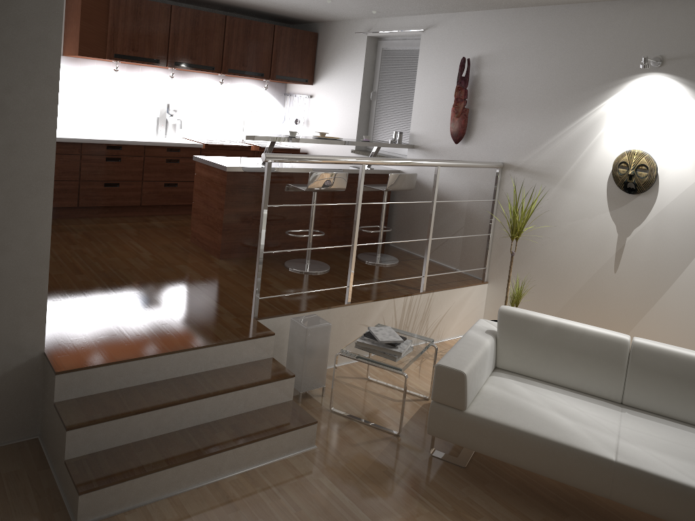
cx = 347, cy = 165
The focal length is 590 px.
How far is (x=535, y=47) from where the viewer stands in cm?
483

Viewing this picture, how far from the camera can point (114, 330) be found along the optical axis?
334 centimetres

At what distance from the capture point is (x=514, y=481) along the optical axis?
3088 mm

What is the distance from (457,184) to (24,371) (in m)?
3.72

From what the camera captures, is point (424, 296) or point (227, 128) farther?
point (227, 128)

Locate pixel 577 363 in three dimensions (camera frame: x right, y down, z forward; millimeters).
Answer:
(1291, 1109, 3330)

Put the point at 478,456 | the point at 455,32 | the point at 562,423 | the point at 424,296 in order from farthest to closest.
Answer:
the point at 455,32 > the point at 424,296 > the point at 478,456 > the point at 562,423

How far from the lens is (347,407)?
144 inches

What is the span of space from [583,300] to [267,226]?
8.63 feet

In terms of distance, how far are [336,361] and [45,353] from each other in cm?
158

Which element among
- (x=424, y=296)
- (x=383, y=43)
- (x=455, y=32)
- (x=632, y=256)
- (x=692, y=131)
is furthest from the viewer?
(x=383, y=43)

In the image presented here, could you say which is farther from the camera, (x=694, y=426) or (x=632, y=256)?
(x=632, y=256)

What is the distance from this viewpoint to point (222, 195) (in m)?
4.95

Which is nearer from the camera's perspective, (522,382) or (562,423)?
(562,423)

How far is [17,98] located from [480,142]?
3687mm

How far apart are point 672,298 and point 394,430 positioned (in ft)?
6.77

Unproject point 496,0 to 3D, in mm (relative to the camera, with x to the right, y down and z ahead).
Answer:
(1193, -1323, 4760)

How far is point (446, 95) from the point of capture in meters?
5.58

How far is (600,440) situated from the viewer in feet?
9.27

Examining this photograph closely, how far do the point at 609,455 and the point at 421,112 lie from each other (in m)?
3.65

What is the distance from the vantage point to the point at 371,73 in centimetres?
664

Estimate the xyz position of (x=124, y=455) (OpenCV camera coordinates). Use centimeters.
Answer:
(-102, 133, 272)

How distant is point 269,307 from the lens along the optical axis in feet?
13.0
